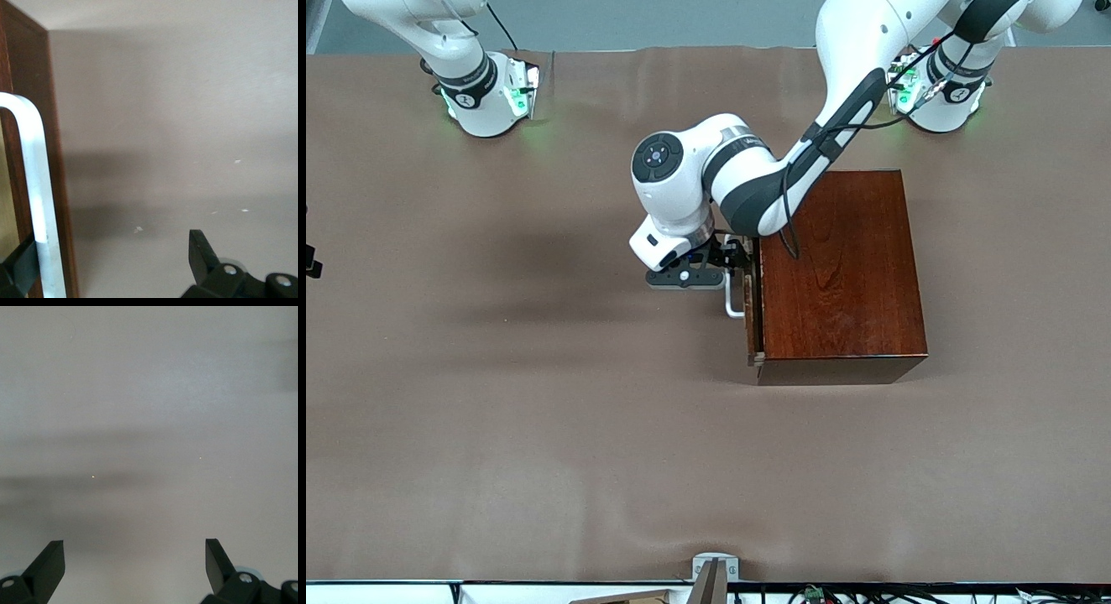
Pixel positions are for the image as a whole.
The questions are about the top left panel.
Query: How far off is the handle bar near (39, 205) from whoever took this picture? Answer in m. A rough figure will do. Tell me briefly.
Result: 0.12 m.
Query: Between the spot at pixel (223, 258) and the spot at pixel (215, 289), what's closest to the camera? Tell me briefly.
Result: I'd say the spot at pixel (215, 289).
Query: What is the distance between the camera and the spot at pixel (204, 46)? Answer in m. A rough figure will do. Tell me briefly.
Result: About 0.25 m from the camera.
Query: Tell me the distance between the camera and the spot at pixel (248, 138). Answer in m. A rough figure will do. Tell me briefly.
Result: Close to 0.26 m.
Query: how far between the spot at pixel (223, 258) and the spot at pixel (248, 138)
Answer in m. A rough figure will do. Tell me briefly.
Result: Close to 0.14 m.
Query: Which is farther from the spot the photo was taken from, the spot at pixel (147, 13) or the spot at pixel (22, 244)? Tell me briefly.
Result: The spot at pixel (147, 13) lies farther out.
